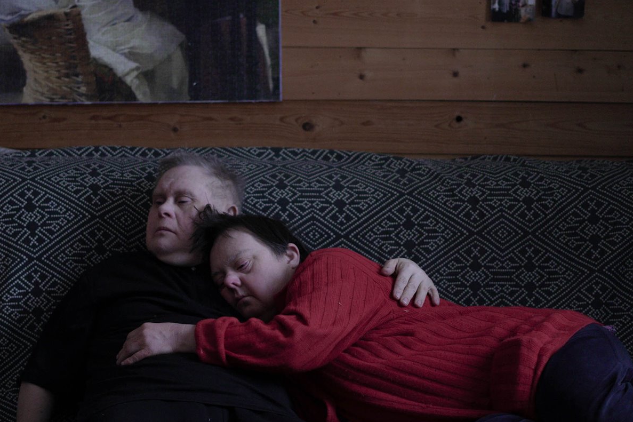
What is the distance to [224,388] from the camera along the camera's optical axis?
4.17 feet

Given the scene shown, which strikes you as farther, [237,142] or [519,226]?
[237,142]

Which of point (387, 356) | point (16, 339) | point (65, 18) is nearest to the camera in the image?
point (387, 356)

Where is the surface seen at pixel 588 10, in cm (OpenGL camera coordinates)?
(71, 52, -198)

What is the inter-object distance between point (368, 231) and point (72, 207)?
0.64 meters

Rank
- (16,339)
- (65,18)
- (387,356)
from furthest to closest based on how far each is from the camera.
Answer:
1. (65,18)
2. (16,339)
3. (387,356)

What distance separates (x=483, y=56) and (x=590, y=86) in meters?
0.29

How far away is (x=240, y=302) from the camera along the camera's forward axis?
1.42 meters

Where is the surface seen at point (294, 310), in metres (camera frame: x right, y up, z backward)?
(-0.04, -0.17, -1.28)

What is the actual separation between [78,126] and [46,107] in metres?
0.10

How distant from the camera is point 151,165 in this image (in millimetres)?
1708

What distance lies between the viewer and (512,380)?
4.02 ft

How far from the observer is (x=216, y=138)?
2.02 meters

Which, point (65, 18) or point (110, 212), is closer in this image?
point (110, 212)

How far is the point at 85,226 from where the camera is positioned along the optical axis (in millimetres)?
1625

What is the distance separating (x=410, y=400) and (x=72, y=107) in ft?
3.99

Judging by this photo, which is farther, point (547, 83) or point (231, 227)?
point (547, 83)

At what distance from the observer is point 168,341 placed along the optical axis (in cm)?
131

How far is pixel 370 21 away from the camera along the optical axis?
199cm

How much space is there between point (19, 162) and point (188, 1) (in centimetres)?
60

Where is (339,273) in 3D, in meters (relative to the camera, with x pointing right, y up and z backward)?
(0.04, -0.11, -1.36)

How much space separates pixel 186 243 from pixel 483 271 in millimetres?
630

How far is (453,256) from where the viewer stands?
164 centimetres
